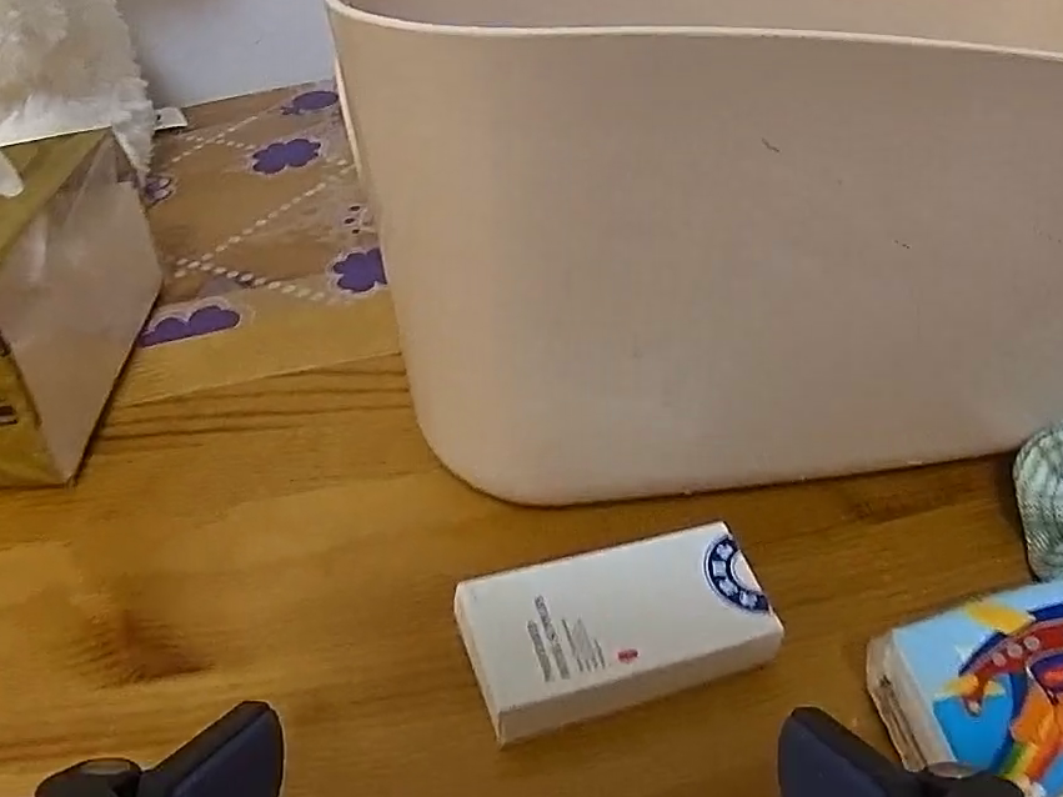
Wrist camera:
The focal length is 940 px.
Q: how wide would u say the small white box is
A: About 0.032 m
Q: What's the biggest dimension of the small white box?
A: About 0.060 m
